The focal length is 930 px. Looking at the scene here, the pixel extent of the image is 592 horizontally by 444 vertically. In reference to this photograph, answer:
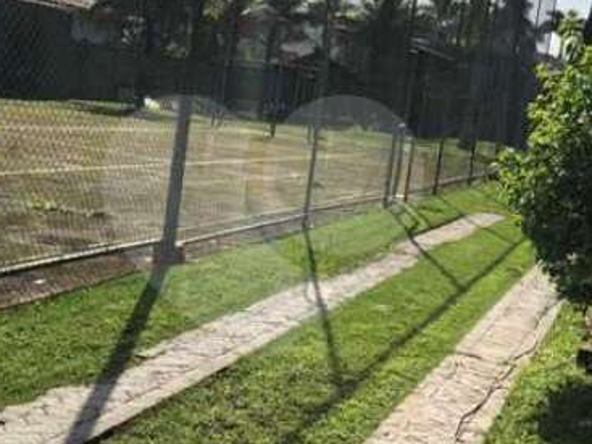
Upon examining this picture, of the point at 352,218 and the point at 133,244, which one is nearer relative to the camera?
the point at 133,244

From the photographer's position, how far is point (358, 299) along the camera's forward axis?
7.42 meters

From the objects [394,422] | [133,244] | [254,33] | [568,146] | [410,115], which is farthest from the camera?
[410,115]

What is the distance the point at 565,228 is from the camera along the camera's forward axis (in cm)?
570

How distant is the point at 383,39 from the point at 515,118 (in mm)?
12605

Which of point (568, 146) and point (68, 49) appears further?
point (68, 49)

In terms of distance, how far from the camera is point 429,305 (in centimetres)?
754

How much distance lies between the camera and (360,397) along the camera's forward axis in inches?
201

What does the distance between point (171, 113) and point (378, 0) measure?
5.16 metres

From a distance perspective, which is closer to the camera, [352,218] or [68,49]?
[68,49]

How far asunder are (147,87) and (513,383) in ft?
12.4

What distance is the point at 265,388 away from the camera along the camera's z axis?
505cm

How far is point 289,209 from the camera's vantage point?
10732 millimetres

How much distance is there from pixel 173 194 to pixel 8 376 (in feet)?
9.70

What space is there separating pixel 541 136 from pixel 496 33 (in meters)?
12.8

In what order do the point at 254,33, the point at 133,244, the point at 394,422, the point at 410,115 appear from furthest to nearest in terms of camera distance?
the point at 410,115, the point at 254,33, the point at 133,244, the point at 394,422

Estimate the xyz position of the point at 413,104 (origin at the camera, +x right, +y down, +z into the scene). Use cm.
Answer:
(169, -170, 1351)

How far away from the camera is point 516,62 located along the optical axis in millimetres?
21829

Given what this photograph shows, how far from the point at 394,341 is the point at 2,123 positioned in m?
11.4

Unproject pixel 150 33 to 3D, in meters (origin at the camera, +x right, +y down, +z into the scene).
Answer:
(-1.13, -1.47, 7.23)

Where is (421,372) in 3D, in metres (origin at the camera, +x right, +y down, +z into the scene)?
(0.77, 0.92, 5.74)

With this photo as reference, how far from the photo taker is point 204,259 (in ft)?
26.2

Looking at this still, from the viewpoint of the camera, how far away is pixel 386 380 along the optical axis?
5478 millimetres
